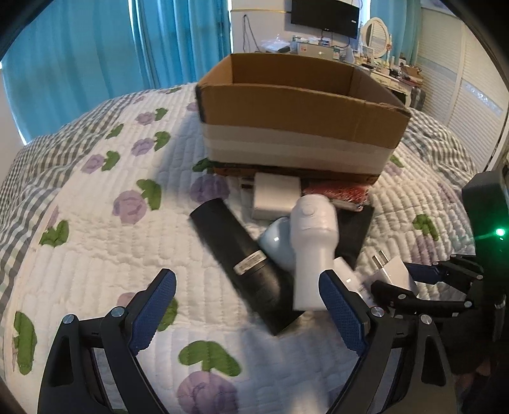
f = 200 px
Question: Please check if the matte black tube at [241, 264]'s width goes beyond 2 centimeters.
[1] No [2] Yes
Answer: 2

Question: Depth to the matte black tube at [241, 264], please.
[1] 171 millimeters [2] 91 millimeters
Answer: 1

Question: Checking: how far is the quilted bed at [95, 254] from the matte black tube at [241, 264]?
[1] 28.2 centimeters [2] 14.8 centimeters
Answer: 2

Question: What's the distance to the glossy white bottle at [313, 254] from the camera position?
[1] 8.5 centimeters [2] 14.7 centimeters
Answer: 2

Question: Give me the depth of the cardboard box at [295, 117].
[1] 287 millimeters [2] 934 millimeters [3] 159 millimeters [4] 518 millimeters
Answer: 3

